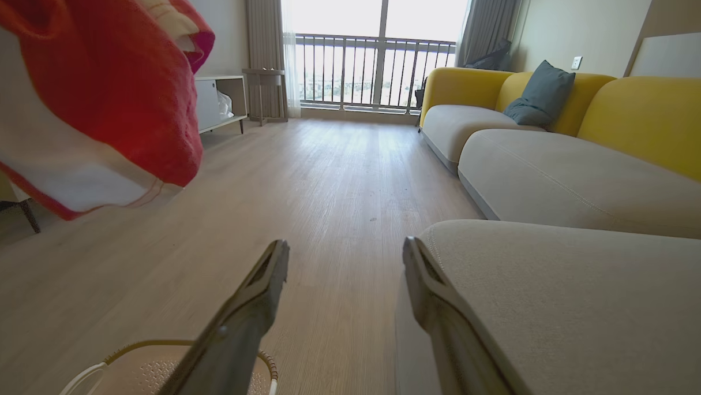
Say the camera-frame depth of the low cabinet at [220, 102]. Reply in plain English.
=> The low cabinet at [220, 102] is at a depth of 2.02 m.
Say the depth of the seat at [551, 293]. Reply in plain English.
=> The seat at [551, 293] is at a depth of 0.34 m.
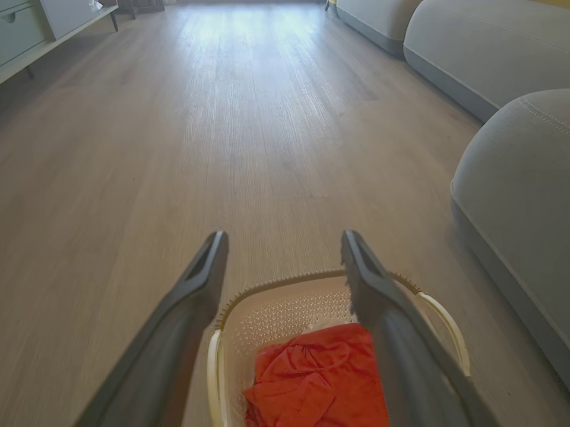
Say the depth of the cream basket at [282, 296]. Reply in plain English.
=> The cream basket at [282, 296] is at a depth of 0.44 m.
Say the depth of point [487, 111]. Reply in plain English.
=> Point [487, 111] is at a depth of 0.97 m.
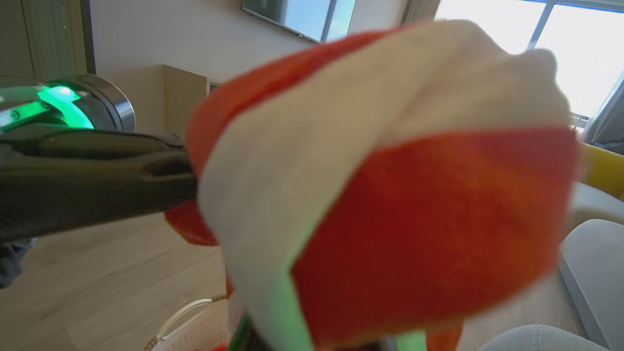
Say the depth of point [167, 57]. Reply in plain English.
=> Point [167, 57] is at a depth of 1.33 m.
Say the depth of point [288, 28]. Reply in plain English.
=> Point [288, 28] is at a depth of 1.81 m.
